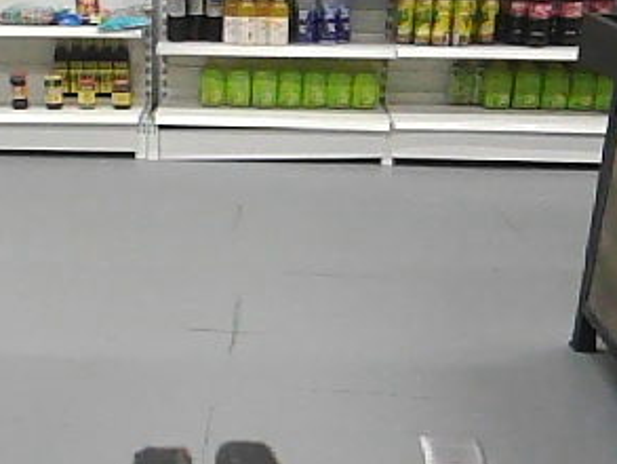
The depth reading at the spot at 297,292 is 2.7 m.
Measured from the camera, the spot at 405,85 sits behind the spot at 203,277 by 1.4 m.
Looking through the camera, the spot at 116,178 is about 3.7 m away.
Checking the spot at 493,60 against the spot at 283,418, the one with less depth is the spot at 283,418.
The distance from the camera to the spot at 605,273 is 2.3 m.
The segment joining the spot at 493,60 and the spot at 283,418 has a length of 2.4 m.
